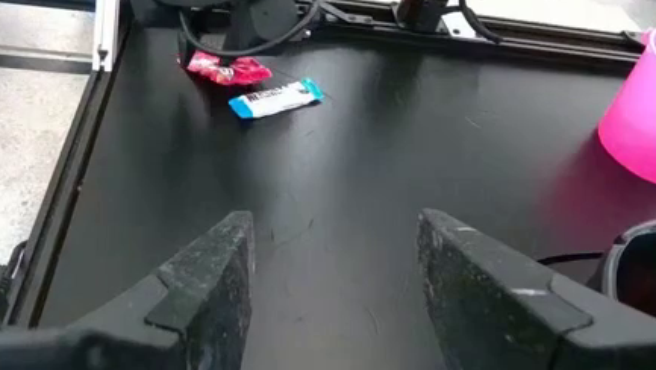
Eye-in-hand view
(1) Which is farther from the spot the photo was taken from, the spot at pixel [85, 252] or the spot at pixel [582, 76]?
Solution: the spot at pixel [582, 76]
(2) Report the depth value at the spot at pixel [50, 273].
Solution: 13.4 in or so.
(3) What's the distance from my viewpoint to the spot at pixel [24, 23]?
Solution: Close to 66.5 in.
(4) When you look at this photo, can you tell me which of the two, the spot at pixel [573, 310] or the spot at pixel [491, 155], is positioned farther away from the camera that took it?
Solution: The more distant is the spot at pixel [491, 155].
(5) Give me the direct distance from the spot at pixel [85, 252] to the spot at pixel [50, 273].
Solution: Close to 1.1 in.
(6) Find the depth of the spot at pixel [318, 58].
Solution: The depth is 22.4 in.
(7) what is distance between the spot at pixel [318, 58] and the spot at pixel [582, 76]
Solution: About 14.0 in.
